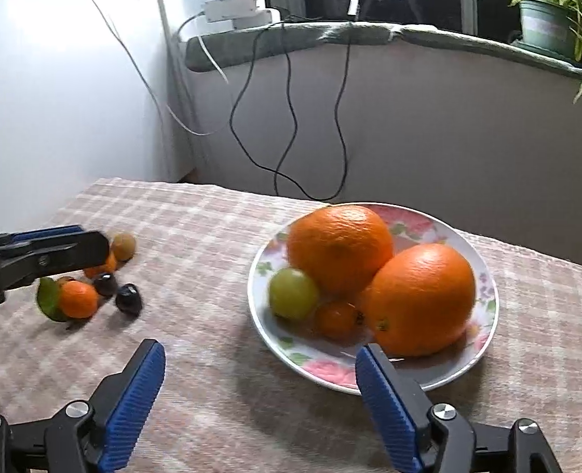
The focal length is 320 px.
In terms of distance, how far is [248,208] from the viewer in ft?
1.157

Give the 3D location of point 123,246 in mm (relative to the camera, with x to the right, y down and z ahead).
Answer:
(-168, 8, 291)

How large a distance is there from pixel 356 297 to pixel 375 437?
0.089m

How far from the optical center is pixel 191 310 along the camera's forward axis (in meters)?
0.240

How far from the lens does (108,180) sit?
459mm

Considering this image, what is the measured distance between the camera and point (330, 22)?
1.530 feet

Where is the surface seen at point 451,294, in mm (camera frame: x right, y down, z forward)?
(87, 29, 154)

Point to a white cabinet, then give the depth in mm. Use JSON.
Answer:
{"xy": [11, 106], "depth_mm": 309}

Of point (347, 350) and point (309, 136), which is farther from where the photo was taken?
point (309, 136)

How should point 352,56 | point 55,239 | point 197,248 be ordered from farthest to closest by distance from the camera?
point 352,56, point 197,248, point 55,239

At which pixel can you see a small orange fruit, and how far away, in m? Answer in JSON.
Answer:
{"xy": [338, 319], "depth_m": 0.194}

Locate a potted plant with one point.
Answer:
(546, 21)

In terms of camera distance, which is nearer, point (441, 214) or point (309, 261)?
point (309, 261)

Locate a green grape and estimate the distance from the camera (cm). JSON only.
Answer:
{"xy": [293, 293], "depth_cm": 18.6}

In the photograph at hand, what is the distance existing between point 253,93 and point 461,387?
575 mm

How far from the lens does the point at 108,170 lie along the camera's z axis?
52.4cm

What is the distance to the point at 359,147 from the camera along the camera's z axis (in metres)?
0.581

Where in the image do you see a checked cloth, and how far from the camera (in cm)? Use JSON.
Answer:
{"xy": [203, 454], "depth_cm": 14.7}

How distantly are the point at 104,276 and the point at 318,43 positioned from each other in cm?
48.6

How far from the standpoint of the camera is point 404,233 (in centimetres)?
26.4

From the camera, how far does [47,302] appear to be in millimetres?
218

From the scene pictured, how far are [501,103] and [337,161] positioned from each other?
0.340 m

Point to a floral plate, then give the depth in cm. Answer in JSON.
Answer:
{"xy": [481, 316], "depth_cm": 18.2}
